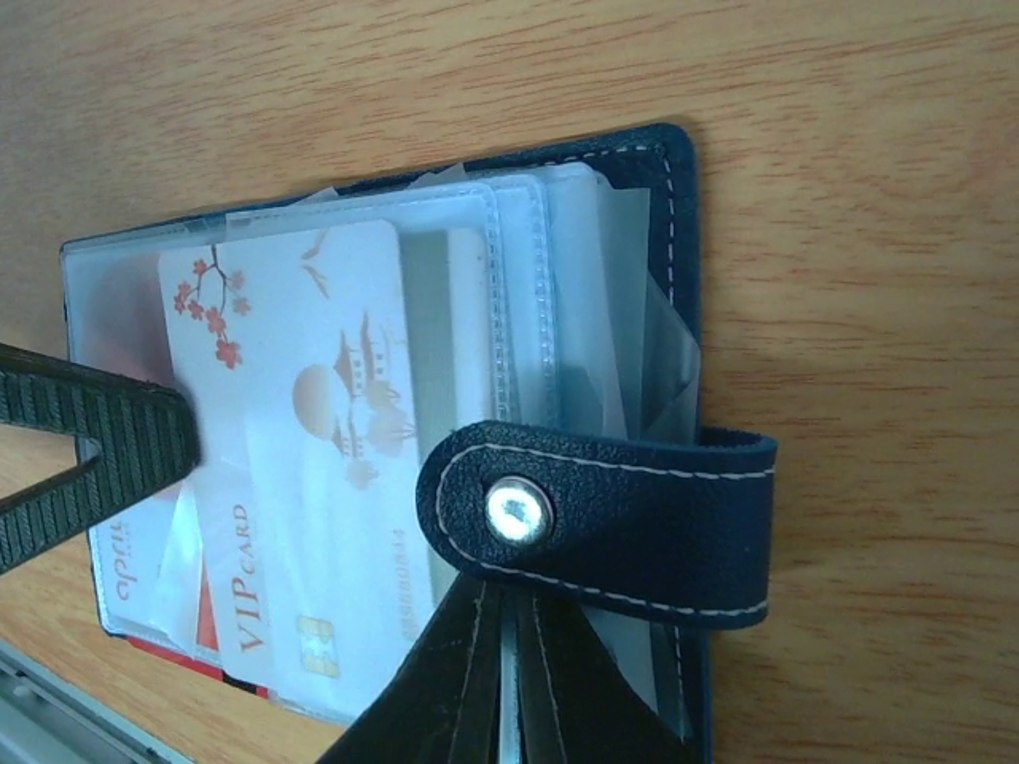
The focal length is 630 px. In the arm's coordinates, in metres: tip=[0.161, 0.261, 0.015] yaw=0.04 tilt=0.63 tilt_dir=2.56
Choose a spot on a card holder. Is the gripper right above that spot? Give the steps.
Card holder: pixel (671, 190)
Going straight down, the gripper lands at: (509, 599)
Error right in the picture ≈ 0.022 m
Error up in the picture ≈ 0.059 m
Picture right, in the arm's axes = (cos(yaw), sin(yaw)) = (cos(0.04), sin(0.04)) = (0.999, 0.040)
Picture up, in the arm's axes = (-sin(yaw), cos(yaw)) = (-0.040, 0.999)
Move = error right × picture right + error up × picture up = 0.022 × (0.999, 0.040) + 0.059 × (-0.040, 0.999) = (0.020, 0.060) m
Target = tip + move = (0.161, 0.261) + (0.020, 0.060) = (0.181, 0.321) m
Distance to move = √(0.020² + 0.060²) = 0.063 m
Lined up (within 0.02 m)? 0.063 ≥ 0.02, so no
